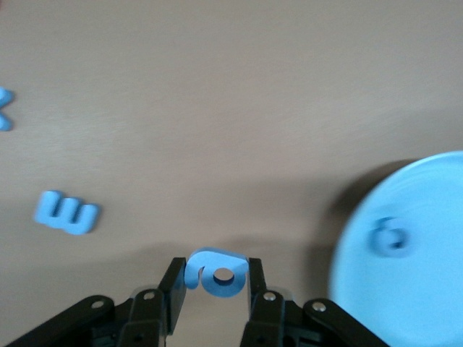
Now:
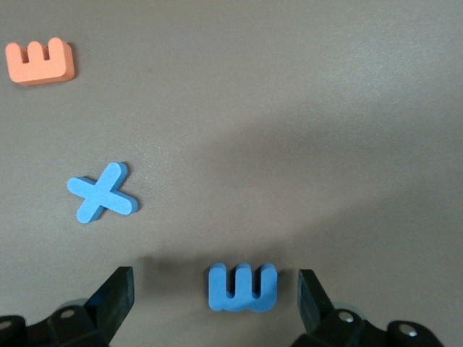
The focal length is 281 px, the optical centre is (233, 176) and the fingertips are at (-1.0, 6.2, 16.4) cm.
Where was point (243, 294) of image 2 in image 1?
[62, 217]
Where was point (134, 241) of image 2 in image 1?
out of view
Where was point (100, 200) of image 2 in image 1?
out of view
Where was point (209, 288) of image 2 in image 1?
[37, 206]
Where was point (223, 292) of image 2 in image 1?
[47, 211]
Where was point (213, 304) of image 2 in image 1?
[36, 217]
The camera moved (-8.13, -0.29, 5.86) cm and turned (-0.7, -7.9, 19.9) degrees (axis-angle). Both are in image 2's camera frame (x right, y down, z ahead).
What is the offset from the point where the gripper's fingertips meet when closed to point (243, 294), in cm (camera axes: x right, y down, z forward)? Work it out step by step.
In image 1: (62, 217)
Lens distortion: small
Without the rotation = (62, 217) rotated by (0.7, 7.9, -19.9) degrees = (132, 257)
Shift in x = 132 - 243 = -111 px
Pixels from centre = 132 - 233 = -101 px
Depth = (focal length * move right - pixels from centre * move ahead) / shift = (281 * (-8.13) - (-101) * 5.86) / (-111) = (-2284.53 - (-591.86)) / (-111) = -1692.67 / (-111) = 15.2 cm
Right of the camera = (x - centre x) * depth / focal length = (243 - 233) * 15.2 / 281 = 0.5 cm
Down from the camera = (y - centre y) * depth / focal length = (294 - 176) * 15.2 / 281 = 6.4 cm
Offset = (right, down, depth) - fingertips = (0.5, 6.4, 15.2) - (-1.0, 6.2, 16.4) = (1.5, 0.2, -1.2) cm
Between the fingers? yes
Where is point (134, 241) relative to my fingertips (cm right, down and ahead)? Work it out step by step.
In image 1: out of view, so can't triangulate
Estimated depth ~ 15.8 cm
Right of the camera = (x - centre x) * depth / focal length = (134 - 233) * 15.8 / 281 = -5.6 cm
Down from the camera = (y - centre y) * depth / focal length = (241 - 176) * 15.8 / 281 = 3.7 cm
Offset = (right, down, depth) - fingertips = (-5.6, 3.7, 15.8) - (-1.0, 6.2, 16.4) = (-4.6, -2.5, -0.6) cm
Between the fingers? no
